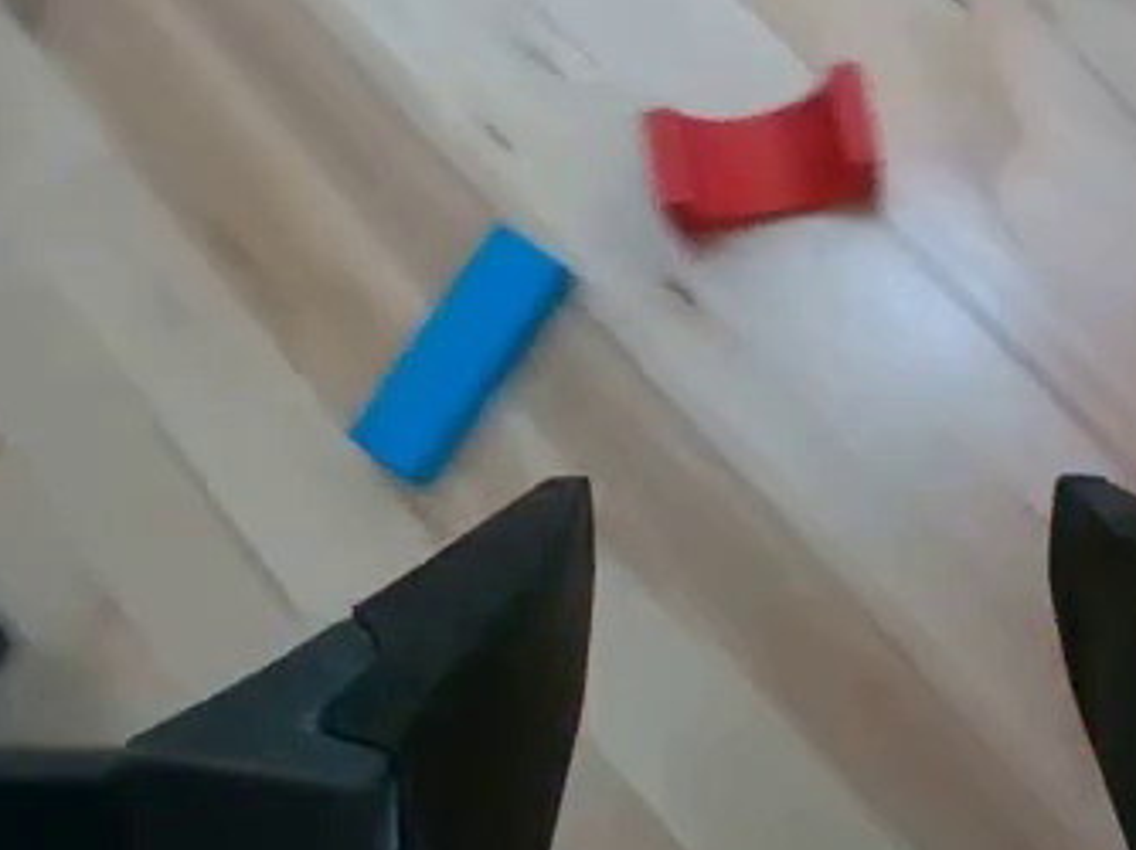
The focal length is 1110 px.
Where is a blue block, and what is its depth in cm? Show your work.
Location: (467, 348)
Edge pixels: (385, 464), (536, 249)
Size in pixels = sqrt((536 - 385)^2 + (464 - 249)^2) = 263 px
True size ≈ 7.4 cm
Depth = focal length * true size / size in pixels = 1110 * 7.4 / 263 = 31.2 cm
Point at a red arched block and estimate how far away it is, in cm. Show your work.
Location: (770, 164)
Edge pixels: (655, 173), (872, 130)
Size in pixels = sqrt((872 - 655)^2 + (173 - 130)^2) = 221 px
True size ≈ 5.9 cm
Depth = focal length * true size / size in pixels = 1110 * 5.9 / 221 = 29.6 cm
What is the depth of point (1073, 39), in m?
0.316
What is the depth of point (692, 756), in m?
0.300
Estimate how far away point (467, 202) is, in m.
0.337
